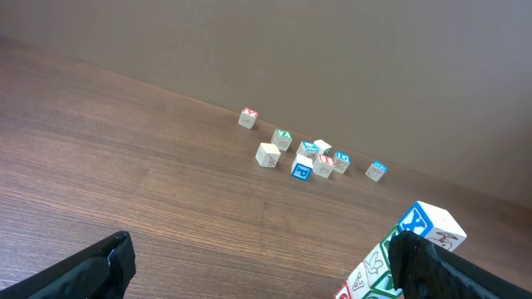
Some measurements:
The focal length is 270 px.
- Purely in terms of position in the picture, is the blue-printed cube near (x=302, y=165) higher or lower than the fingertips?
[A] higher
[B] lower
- A
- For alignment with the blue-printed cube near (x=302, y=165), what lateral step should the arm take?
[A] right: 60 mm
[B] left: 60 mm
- A
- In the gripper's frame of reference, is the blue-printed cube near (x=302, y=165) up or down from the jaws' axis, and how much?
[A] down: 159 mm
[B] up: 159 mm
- A
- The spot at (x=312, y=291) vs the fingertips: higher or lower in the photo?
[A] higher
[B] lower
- B
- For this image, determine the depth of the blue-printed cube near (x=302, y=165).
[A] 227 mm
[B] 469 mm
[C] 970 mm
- B
